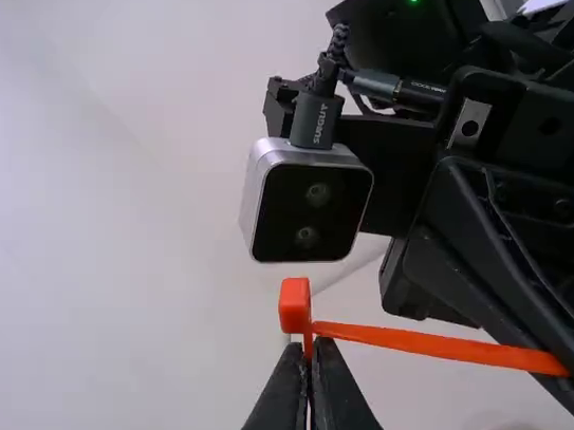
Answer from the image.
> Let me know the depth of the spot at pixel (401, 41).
20.2 cm.
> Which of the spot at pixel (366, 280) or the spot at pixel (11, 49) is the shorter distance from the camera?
The spot at pixel (11, 49).
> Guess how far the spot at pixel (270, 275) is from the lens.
106.2 cm.
